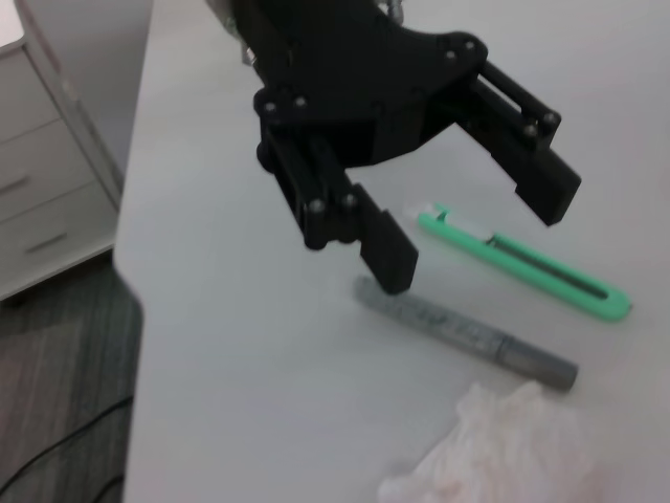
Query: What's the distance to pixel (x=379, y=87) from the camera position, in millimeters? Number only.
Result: 193
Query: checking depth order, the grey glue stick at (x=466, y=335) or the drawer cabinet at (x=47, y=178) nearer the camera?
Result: grey glue stick
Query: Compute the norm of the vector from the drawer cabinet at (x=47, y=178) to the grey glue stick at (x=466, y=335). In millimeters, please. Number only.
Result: 1374
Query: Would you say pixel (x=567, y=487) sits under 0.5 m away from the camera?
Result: yes
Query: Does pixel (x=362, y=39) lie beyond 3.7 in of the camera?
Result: yes
